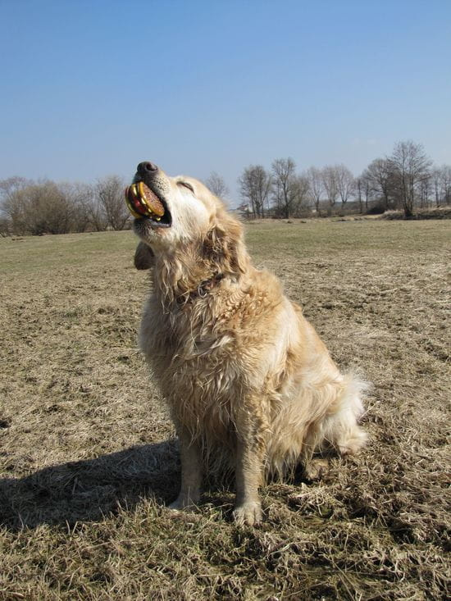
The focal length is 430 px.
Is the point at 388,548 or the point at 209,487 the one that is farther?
the point at 209,487

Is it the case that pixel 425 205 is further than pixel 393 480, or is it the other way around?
pixel 425 205

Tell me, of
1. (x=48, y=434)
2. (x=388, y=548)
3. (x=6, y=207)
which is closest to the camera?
(x=388, y=548)

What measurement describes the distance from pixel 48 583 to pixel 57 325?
18.6 ft

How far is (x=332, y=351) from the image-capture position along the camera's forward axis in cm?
562

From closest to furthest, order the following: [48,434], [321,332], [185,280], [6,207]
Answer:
[185,280] < [48,434] < [321,332] < [6,207]

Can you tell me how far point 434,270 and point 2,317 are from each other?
9.38 m

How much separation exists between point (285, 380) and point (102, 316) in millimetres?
5446

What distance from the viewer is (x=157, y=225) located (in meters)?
2.77

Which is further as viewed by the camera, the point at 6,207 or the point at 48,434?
the point at 6,207

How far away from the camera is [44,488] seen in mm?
3160

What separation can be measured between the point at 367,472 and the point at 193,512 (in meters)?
1.24

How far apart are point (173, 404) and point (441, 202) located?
292 feet

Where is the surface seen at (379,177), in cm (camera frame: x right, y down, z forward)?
(2531, -2025, 7138)

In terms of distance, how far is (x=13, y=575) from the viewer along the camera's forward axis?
2352mm

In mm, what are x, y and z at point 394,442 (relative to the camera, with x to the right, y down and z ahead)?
(1327, 1117, 3414)

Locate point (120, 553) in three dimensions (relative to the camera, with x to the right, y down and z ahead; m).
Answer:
(-0.59, 1.42, 2.45)

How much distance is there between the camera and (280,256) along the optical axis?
14.8 m

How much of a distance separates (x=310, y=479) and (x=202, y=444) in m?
0.82

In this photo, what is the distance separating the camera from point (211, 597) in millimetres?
2166

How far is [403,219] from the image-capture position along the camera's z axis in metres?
50.7

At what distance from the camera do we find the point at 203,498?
300 cm

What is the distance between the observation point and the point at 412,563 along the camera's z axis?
2.26 meters
